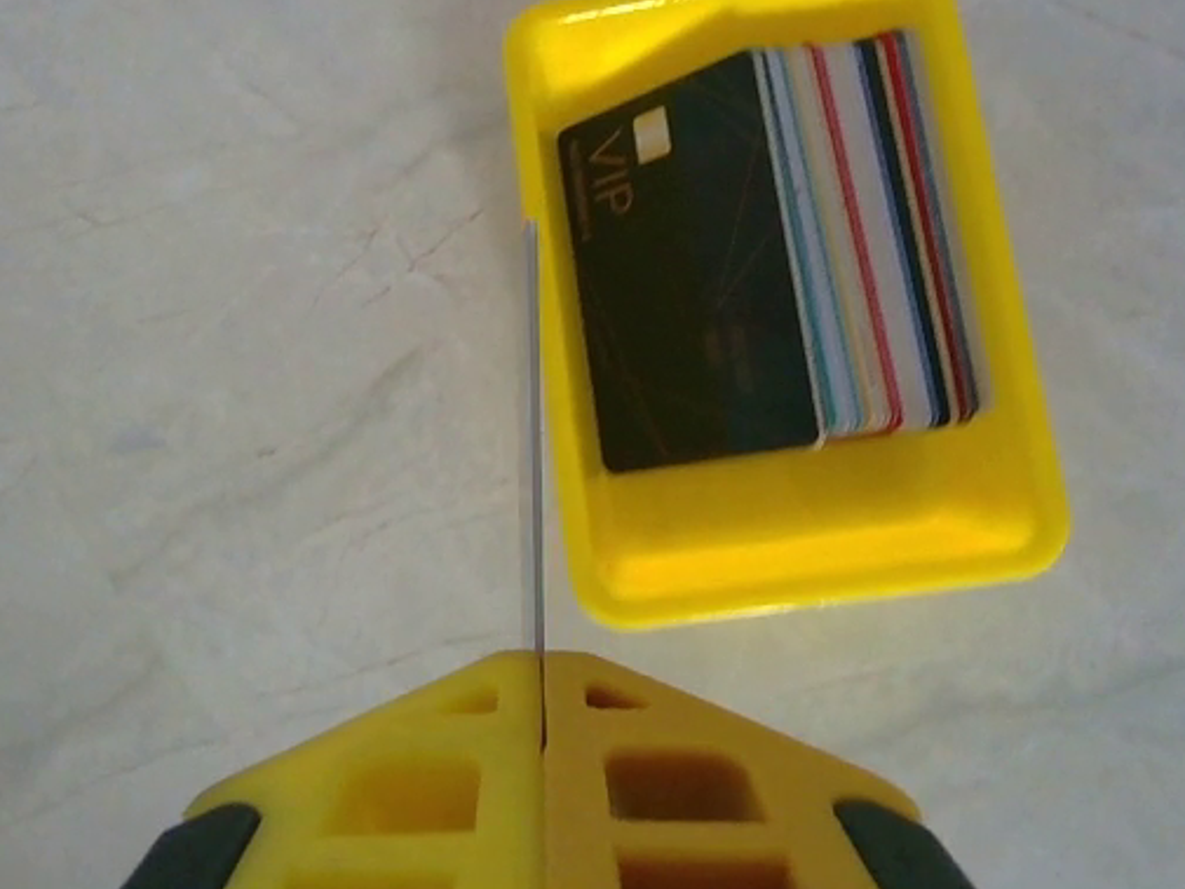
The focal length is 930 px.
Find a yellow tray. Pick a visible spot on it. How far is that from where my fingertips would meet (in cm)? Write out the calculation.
Where the fingertips would meet: at (543, 707), depth ≈ 9.3 cm
Yellow tray: at (953, 507), depth ≈ 20.4 cm
Forward = object depth - fingertip depth = 20.4 - 9.3 = 11.1 cm
Right of the fingertips ≈ 9.3 cm
Down from the fingertips ≈ -0.2 cm
Straight-line distance = √(forward² + right² + down²) = √(11.1² + 9.3² + (-0.2)²) = 14.5 cm
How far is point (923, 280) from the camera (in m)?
0.19
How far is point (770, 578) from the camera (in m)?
0.18
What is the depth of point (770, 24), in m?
0.20
